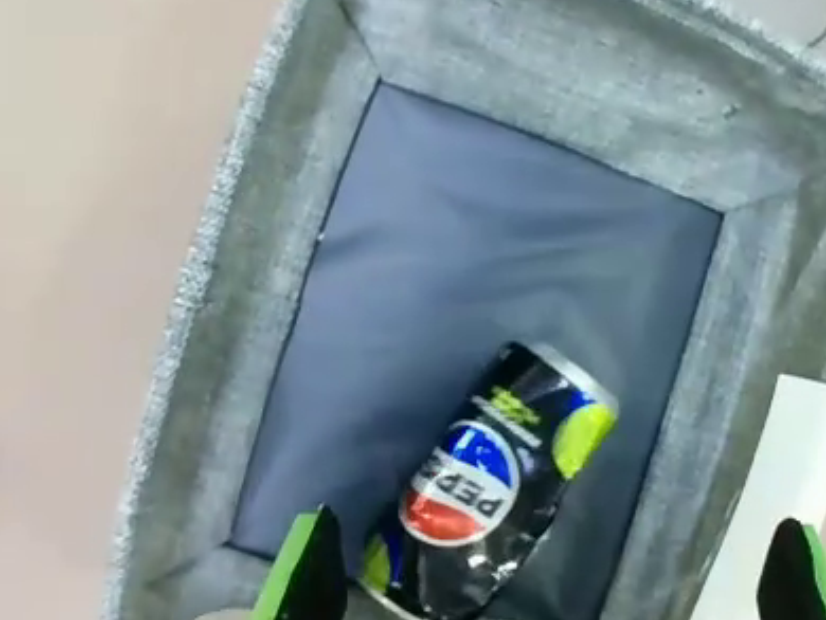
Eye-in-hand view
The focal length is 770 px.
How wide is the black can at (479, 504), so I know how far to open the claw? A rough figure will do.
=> 51 millimeters.
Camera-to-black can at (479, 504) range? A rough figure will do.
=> 276 millimeters.
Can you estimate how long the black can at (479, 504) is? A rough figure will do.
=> 112 millimeters.
